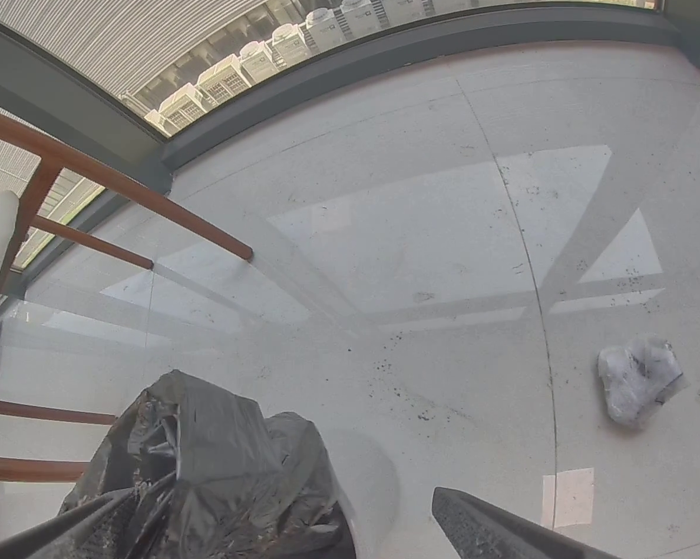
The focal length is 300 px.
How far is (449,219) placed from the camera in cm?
49.7

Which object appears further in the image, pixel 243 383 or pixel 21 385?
pixel 21 385

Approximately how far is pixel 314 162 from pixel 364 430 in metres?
0.528

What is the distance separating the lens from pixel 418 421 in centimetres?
39.2

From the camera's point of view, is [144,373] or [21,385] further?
[21,385]

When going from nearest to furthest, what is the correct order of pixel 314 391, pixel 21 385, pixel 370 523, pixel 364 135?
pixel 370 523
pixel 314 391
pixel 364 135
pixel 21 385

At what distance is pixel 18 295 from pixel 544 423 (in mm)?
2394

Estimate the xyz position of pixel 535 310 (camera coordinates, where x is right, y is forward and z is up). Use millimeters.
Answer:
(261, 404, -33)

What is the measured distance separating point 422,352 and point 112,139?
89.4 centimetres

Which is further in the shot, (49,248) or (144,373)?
(49,248)

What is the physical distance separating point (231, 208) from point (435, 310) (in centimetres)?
50.3

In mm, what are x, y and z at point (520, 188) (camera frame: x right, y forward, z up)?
(278, 480, 155)

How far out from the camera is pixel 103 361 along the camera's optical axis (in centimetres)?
64.5

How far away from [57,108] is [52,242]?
98.4 centimetres

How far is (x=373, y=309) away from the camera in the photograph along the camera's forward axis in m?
0.477

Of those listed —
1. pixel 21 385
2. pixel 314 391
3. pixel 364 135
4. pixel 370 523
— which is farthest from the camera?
pixel 21 385

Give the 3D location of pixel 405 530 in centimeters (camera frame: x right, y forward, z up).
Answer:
(9.3, 33.1, -33.5)

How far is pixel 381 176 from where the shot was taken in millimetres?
572

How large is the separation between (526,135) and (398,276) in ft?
1.168

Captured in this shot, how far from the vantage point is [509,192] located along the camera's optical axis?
483 millimetres

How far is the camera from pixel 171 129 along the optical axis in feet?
2.621

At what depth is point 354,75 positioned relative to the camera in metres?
0.681

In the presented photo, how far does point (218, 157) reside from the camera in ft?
2.564
